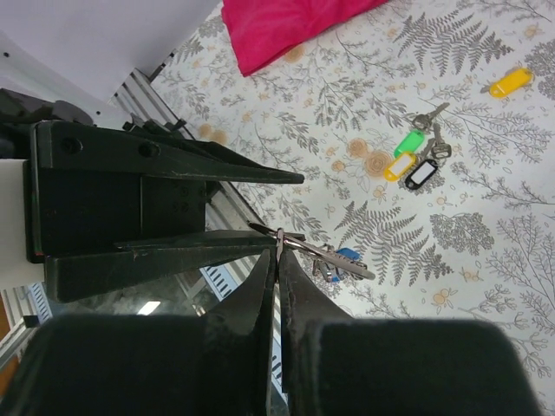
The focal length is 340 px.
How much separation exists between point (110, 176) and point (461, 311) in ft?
1.301

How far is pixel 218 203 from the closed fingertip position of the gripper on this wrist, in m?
0.443

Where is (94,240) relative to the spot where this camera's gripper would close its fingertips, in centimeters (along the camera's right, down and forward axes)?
(-9.2, -0.4, 1.8)

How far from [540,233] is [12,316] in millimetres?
978

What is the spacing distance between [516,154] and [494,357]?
18.46 inches

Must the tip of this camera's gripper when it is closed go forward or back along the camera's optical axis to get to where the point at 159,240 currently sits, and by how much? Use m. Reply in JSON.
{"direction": "forward", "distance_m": 0.028}

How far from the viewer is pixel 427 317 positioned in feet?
1.341

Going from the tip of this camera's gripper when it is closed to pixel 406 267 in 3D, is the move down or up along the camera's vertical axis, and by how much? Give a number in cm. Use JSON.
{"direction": "down", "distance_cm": 5.2}

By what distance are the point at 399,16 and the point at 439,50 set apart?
9.1 cm

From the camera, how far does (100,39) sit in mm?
683

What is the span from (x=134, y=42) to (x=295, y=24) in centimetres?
38.0

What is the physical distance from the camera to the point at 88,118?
298mm

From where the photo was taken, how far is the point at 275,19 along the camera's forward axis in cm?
57.9

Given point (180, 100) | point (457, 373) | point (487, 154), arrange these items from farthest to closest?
point (180, 100) → point (487, 154) → point (457, 373)

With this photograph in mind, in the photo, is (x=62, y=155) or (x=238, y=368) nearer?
(x=238, y=368)

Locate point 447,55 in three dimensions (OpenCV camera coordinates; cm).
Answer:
(23.4, -21.9, 47.2)

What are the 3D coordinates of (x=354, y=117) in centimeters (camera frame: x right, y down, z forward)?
(11.1, -14.2, 51.0)

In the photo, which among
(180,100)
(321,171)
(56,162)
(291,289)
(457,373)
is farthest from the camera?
(180,100)

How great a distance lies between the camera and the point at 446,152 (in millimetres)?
442

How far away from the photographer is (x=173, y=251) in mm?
170

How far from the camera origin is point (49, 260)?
0.486ft

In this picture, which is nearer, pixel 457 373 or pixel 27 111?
pixel 457 373

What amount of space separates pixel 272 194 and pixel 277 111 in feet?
0.479

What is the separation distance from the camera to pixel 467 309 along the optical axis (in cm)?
39.3

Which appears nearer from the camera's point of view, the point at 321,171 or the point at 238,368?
the point at 238,368

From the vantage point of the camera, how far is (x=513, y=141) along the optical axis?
16.26 inches

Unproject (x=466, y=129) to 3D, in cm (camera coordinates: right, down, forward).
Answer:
(24.2, -10.8, 43.9)
